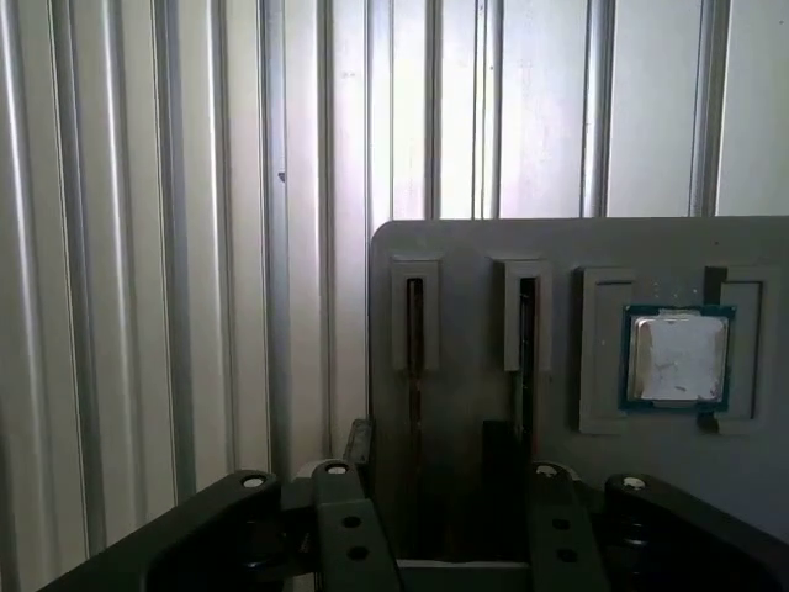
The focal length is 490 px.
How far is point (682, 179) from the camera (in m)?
0.175
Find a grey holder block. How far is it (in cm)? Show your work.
Position in the image: (600, 418)
Edges: (605, 434), (607, 268)
Span in the image = sqrt((607 - 605)**2 + (434 - 268)**2) = 166 px
Actual span ~ 5.8 cm
Depth = focal length * actual span / span in the image = 490 * 5.8 / 166 = 17.1 cm
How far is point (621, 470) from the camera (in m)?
0.180
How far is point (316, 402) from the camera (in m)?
0.191
